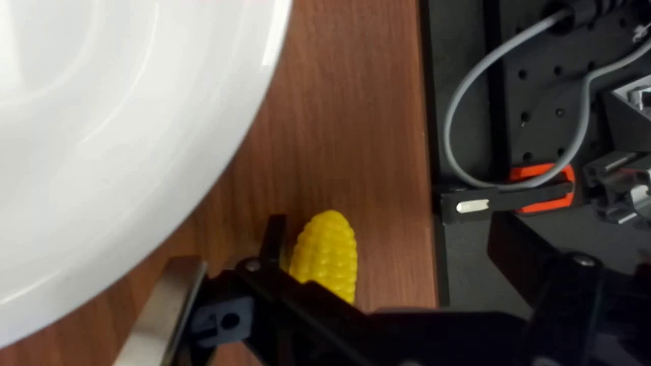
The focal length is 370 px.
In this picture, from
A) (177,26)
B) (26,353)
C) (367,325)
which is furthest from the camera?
(26,353)

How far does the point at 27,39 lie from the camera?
13.6 centimetres

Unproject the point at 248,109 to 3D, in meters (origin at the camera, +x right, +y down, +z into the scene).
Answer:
(-0.020, -0.019, 0.095)

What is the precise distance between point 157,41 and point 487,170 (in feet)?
0.66

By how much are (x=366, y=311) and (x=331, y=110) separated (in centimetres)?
9.9

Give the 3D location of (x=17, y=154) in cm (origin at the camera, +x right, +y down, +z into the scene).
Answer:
(-11.2, -1.1, 13.6)

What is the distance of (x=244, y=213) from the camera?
6.53 inches

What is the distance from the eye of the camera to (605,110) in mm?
244

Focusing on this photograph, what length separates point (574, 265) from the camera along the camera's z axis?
0.347 feet

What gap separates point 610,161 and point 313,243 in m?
0.20

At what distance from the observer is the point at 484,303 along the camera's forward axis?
0.835 feet

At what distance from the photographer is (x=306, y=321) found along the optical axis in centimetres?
8.5

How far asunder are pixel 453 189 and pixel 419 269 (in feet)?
0.15

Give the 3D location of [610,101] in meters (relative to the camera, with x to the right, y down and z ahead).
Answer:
(0.179, -0.052, 0.235)

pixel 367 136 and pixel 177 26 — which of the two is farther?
pixel 367 136

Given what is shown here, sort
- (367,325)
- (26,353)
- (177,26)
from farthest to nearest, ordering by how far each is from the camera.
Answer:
1. (26,353)
2. (177,26)
3. (367,325)

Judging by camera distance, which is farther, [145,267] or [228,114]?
[145,267]

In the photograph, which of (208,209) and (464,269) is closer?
(208,209)

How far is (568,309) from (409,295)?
0.11 metres

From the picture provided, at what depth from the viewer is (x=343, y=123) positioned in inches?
6.75

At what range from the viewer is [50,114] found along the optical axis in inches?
5.48

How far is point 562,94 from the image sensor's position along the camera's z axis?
0.24m
